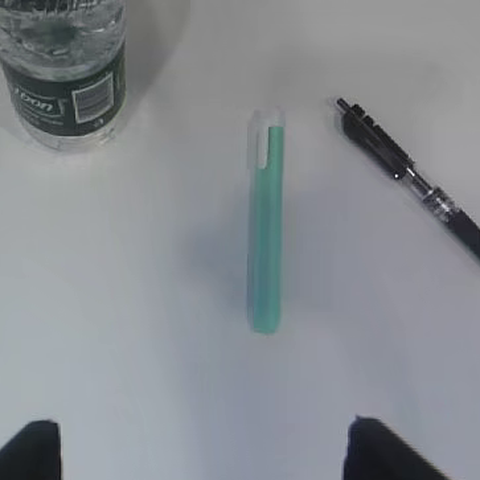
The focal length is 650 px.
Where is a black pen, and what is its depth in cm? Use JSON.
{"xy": [359, 126], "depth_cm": 37.5}
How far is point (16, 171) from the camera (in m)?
0.357
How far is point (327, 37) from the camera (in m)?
0.393
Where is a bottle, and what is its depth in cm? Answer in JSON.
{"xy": [60, 46], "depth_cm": 26.3}
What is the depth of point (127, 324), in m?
0.345
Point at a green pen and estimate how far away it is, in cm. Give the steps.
Pixel: (267, 124)
Edge pixels: (265, 333), (267, 111)
Size in pixels = sqrt((267 - 265)^2 + (333 - 111)^2) = 222 px
Actual size: about 13.1 cm
Depth = focal length * actual size / size in pixels = 650 * 13.1 / 222 = 38.4 cm
